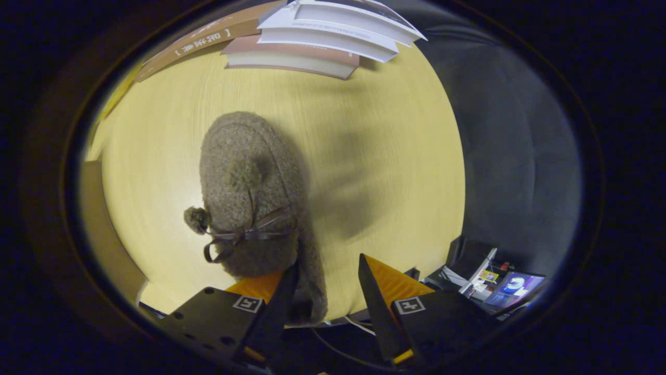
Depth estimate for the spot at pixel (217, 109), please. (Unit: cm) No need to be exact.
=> 13 centimetres
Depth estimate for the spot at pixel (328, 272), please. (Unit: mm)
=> 198 millimetres
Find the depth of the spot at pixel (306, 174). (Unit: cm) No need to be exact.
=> 17 centimetres
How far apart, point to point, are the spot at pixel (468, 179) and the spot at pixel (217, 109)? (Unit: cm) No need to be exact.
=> 45 centimetres
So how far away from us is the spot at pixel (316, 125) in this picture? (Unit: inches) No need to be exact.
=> 7 inches
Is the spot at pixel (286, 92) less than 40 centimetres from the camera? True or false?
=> True
